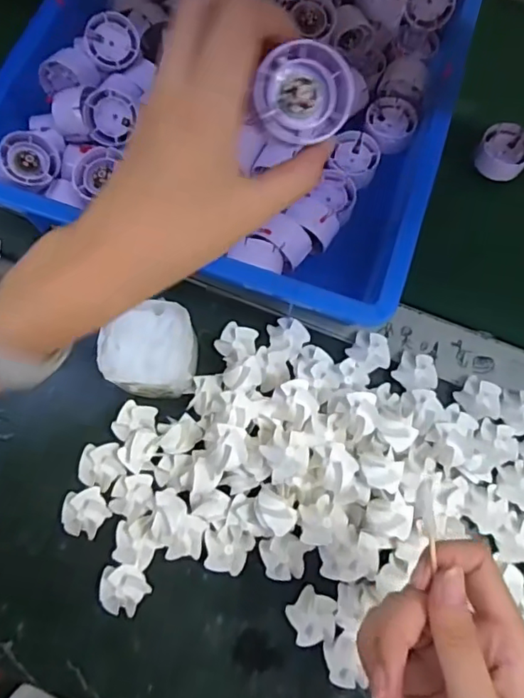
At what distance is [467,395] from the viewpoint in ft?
1.42

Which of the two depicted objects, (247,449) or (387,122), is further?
(387,122)

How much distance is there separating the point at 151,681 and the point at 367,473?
20.3cm

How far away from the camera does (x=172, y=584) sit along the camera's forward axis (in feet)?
1.36

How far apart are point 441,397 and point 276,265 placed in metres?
0.17

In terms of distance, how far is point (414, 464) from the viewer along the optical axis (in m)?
0.40

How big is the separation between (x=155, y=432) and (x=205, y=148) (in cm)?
26.2

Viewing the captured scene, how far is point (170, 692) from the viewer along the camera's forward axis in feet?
1.33

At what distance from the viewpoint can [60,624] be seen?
1.361 ft

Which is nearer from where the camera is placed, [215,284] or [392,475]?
[392,475]

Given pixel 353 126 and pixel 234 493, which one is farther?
pixel 353 126

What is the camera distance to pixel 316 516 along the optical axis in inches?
15.27

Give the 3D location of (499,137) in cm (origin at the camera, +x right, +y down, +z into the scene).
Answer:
(22.0, -19.6, 47.6)

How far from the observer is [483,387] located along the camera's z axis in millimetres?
431

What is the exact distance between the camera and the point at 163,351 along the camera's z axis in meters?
0.40

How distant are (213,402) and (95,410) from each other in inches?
3.86

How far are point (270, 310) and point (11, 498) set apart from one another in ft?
0.80

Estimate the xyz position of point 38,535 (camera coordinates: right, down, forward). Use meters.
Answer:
(-0.166, 0.135, 0.427)

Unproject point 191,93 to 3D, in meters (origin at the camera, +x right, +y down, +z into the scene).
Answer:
(-0.028, -0.101, 0.202)

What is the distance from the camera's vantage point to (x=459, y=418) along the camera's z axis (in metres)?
0.42

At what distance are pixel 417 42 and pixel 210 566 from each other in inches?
19.75
